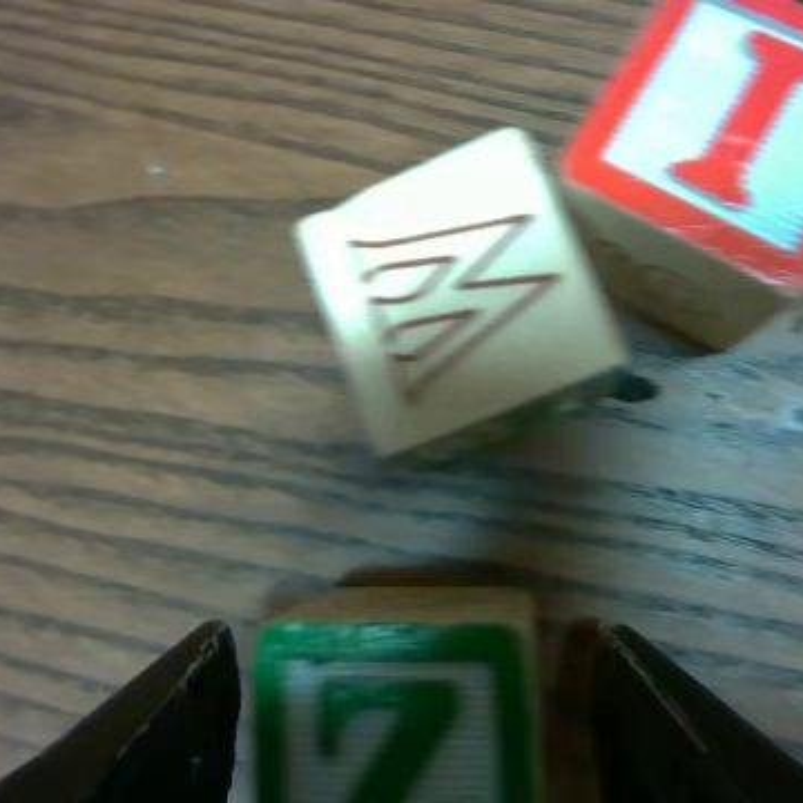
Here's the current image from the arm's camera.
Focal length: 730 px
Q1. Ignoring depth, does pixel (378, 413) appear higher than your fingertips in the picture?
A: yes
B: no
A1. A: yes

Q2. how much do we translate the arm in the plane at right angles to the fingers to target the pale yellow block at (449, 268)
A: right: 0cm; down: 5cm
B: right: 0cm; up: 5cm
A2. B: right: 0cm; up: 5cm

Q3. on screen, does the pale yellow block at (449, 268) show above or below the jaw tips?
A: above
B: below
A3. A: above

